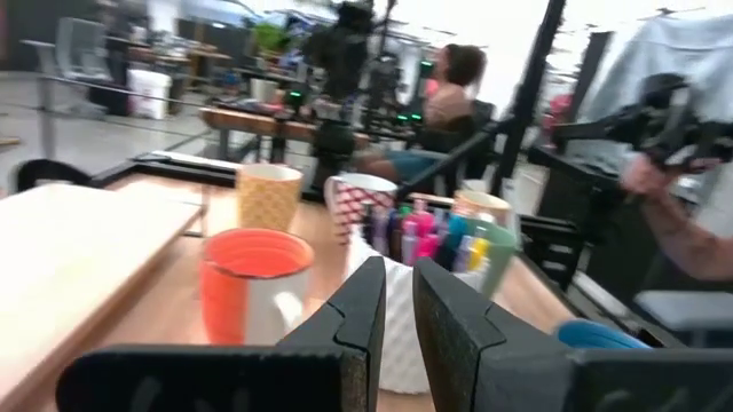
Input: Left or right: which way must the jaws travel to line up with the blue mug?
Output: Right.
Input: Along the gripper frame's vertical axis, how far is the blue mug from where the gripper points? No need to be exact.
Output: Down: 134 mm.
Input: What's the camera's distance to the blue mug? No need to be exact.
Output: 287 mm.
